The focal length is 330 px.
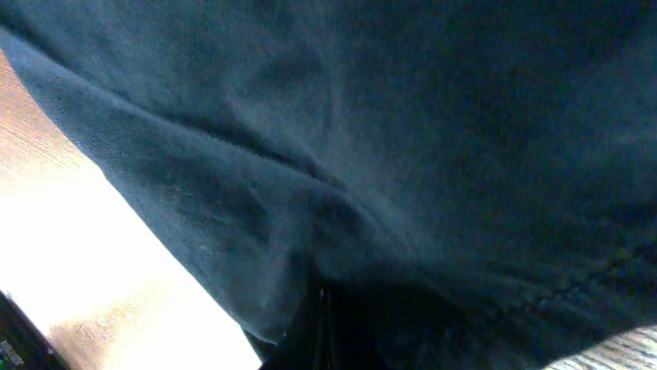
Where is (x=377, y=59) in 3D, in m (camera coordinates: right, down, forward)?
(0.012, -0.028, 0.076)

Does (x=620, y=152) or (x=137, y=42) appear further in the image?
(x=137, y=42)

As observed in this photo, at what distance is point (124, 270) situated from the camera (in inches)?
7.06

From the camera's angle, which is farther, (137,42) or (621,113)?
(137,42)

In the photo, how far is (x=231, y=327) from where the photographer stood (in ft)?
0.448

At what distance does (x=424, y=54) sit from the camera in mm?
71

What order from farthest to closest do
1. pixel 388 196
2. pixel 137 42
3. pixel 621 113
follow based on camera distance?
pixel 137 42 → pixel 388 196 → pixel 621 113

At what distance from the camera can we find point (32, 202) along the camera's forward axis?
236 mm

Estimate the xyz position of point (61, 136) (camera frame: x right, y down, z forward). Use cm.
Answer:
(-14.2, -2.6, 17.7)

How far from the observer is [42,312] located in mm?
314

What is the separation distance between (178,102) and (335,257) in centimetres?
7.7

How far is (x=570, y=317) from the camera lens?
2.83 inches

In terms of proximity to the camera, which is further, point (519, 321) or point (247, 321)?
point (247, 321)

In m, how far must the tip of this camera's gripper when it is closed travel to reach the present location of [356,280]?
0.012

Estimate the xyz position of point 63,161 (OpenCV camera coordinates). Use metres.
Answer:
(-0.147, -0.012, 0.185)

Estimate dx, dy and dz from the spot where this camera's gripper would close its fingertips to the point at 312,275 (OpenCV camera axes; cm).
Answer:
(-0.4, -0.5, 1.2)

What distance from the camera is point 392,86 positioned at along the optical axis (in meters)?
0.076

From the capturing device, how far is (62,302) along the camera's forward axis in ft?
0.875

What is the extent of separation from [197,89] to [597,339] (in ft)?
0.411

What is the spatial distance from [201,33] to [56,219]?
19.4cm

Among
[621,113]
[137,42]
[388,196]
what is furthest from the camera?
[137,42]

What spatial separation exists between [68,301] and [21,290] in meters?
0.137

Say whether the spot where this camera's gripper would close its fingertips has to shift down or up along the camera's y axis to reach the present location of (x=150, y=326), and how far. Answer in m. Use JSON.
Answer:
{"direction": "down", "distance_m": 0.044}

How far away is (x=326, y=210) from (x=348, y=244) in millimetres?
12

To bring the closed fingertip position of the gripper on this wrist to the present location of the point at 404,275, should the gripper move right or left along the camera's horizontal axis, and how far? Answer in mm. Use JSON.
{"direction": "right", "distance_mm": 22}

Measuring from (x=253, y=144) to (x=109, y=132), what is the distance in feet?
0.256

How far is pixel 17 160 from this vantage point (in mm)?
227
